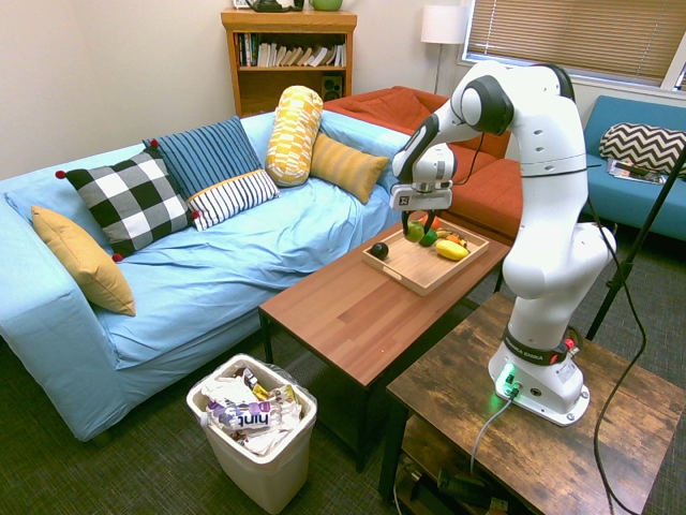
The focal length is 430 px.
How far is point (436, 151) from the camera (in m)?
1.173
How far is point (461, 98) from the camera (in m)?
0.924
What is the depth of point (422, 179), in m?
1.181
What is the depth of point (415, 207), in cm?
135.5
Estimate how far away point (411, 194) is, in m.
1.331
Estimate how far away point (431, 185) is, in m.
1.296
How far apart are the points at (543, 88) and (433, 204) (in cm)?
60.4
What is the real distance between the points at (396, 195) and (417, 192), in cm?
6.8
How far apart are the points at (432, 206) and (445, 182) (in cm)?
8.9
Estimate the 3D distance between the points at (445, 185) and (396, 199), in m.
0.157
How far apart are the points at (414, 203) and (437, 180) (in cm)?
16.0
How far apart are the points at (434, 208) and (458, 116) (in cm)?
45.2
